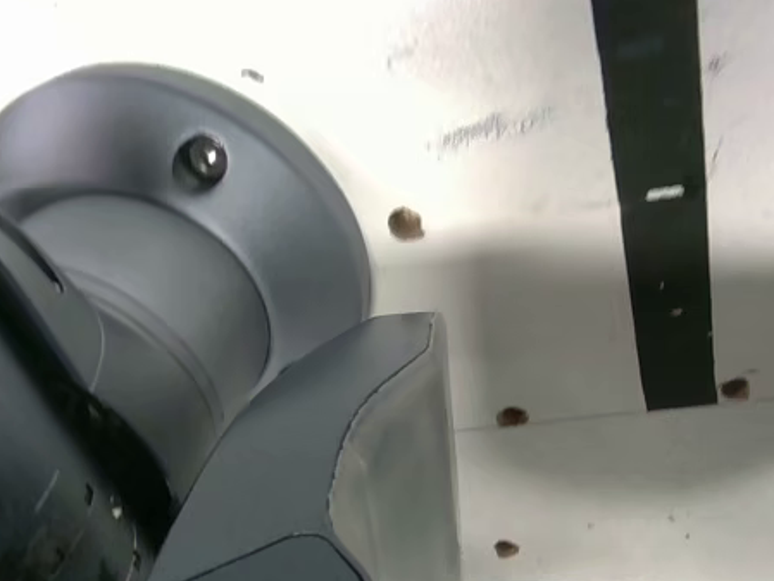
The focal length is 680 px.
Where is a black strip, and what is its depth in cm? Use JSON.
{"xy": [643, 6], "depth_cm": 13.2}
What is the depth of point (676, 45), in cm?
13.6
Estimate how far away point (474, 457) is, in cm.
22.2
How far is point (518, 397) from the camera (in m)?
0.202
